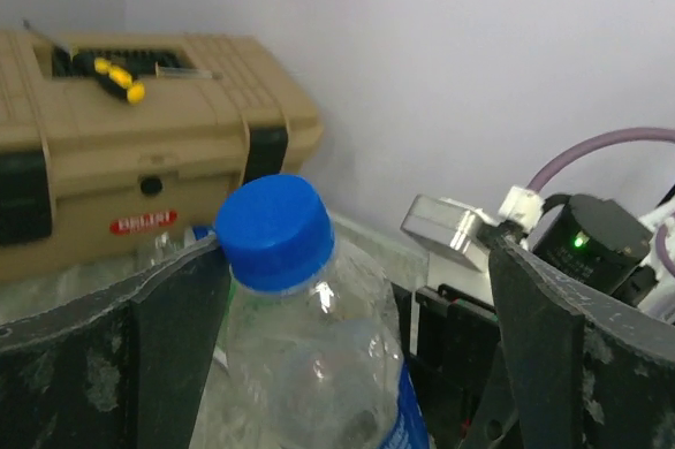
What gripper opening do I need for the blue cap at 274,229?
2.8 cm.
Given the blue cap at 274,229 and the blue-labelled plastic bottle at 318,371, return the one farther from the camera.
The blue-labelled plastic bottle.
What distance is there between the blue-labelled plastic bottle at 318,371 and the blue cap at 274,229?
5.1 cm.
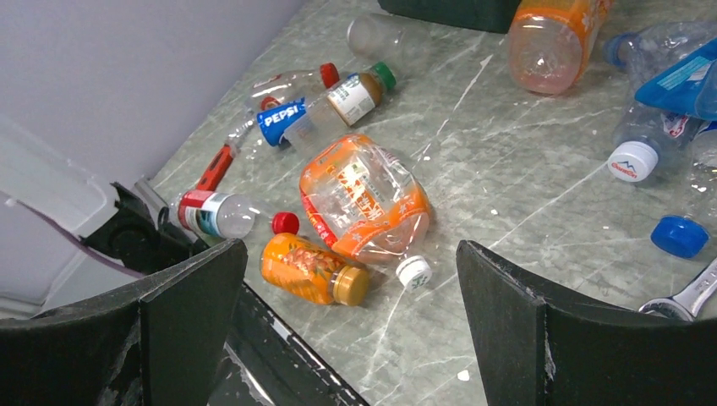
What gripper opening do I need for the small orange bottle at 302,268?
5.6 cm.
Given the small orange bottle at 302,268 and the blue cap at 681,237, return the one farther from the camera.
The small orange bottle.
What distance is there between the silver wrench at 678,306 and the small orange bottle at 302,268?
31.5 cm.
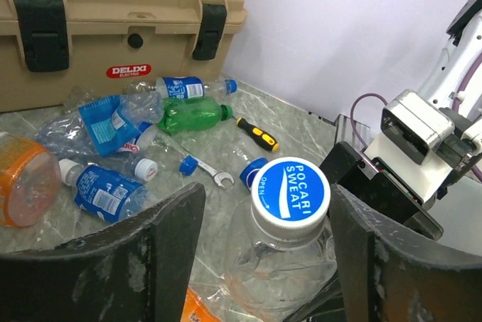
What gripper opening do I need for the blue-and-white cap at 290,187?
2.8 cm.
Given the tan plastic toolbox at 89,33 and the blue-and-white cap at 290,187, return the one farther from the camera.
The tan plastic toolbox.
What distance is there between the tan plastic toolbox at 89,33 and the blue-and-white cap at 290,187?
46.2 cm.
